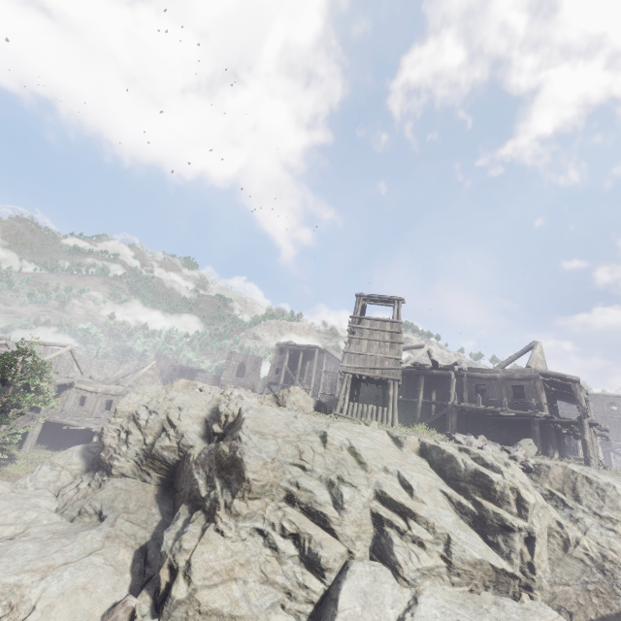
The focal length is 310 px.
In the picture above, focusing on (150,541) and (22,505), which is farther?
(22,505)

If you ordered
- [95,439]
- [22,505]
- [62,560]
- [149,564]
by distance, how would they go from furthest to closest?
[95,439] → [22,505] → [149,564] → [62,560]

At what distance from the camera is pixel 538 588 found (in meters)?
9.88

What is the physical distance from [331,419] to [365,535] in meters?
6.21

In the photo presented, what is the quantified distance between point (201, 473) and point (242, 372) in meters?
50.0

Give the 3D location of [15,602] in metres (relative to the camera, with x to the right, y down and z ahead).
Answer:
(-7.12, 7.03, 7.48)

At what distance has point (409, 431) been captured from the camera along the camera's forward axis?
16703 millimetres

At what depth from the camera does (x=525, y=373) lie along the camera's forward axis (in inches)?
849

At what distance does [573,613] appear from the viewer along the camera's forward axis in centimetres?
974

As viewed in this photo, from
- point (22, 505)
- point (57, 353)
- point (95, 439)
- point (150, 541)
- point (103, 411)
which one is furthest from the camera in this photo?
point (57, 353)

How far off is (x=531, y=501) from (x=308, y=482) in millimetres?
7430

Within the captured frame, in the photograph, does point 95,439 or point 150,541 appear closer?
point 150,541

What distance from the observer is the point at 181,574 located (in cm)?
805

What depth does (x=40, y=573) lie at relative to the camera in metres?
8.16

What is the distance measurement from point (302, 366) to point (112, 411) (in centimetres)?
2282

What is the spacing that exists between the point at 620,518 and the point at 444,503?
6021 mm

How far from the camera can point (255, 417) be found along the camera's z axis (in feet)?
38.6

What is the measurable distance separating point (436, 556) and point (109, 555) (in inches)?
391

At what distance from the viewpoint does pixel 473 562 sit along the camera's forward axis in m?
9.23

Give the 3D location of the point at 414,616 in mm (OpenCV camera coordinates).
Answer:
(2577, 7564, 7672)

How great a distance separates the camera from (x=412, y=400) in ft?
78.2

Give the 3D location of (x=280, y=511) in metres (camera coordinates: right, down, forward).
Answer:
(-0.91, 6.19, 9.54)

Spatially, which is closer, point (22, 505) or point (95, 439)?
point (22, 505)
